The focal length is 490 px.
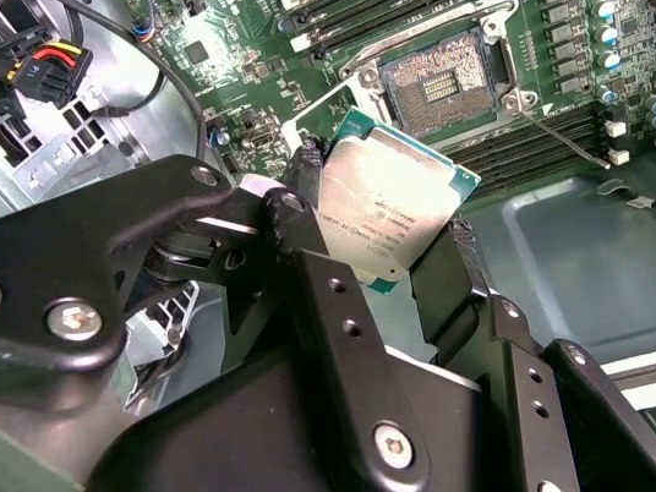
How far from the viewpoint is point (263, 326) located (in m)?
0.095

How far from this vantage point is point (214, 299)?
38.3cm

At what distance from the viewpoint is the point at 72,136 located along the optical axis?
0.285 meters

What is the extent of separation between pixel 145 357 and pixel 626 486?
285 millimetres

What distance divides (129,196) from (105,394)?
0.038 m

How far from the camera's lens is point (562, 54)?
258mm

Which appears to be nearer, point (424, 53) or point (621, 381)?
point (621, 381)

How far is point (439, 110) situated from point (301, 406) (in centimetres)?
24.9

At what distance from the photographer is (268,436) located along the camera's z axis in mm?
64

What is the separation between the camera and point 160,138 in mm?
323

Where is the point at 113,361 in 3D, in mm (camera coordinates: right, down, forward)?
(-28, 15, 64)

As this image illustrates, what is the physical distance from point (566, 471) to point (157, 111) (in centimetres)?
30.4

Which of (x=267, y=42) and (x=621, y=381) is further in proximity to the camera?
(x=267, y=42)

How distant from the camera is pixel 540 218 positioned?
302mm

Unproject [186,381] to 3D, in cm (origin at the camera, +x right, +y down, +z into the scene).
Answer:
(-9.3, 8.9, 32.2)

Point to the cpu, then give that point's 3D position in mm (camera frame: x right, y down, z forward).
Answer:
[388, 201], at (18, -13, 144)

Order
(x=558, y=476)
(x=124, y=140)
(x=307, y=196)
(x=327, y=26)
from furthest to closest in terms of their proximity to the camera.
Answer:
(x=124, y=140), (x=327, y=26), (x=307, y=196), (x=558, y=476)

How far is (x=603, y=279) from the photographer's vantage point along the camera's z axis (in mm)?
246
